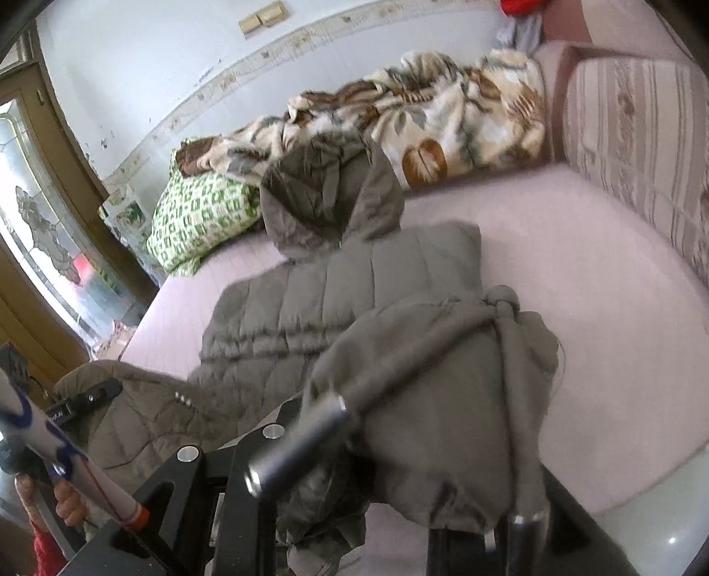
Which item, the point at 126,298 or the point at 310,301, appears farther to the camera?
the point at 126,298

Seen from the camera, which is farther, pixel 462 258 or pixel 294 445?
pixel 462 258

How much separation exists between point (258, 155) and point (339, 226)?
0.364 m

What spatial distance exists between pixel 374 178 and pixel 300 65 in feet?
2.083

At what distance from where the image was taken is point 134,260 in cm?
105.4

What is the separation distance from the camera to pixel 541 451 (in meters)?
0.197

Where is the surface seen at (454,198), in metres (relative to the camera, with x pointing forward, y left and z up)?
(0.602, -0.229, 0.207)

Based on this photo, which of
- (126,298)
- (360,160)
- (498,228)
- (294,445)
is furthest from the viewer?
(126,298)

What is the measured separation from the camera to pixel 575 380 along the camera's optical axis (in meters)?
0.228

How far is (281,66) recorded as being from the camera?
0.730 meters

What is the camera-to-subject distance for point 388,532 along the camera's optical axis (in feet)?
0.627

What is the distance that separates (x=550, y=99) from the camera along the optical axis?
1.603ft

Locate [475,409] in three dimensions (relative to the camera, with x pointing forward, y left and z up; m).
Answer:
(0.070, -0.035, -0.034)

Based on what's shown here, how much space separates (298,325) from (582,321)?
381 millimetres

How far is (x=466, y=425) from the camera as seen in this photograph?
0.068 meters

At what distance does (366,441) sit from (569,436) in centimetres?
26.1

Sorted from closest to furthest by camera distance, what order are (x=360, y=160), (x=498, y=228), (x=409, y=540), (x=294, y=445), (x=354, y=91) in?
(x=294, y=445), (x=409, y=540), (x=498, y=228), (x=360, y=160), (x=354, y=91)

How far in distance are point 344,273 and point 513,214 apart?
13.95 inches

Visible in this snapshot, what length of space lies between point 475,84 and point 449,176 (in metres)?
0.311

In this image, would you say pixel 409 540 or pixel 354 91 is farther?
pixel 354 91

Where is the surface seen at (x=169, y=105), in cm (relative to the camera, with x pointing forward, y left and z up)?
(79.8, 74.9, 76.6)

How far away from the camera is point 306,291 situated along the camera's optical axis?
41.2cm

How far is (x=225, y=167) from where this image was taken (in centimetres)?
68.8
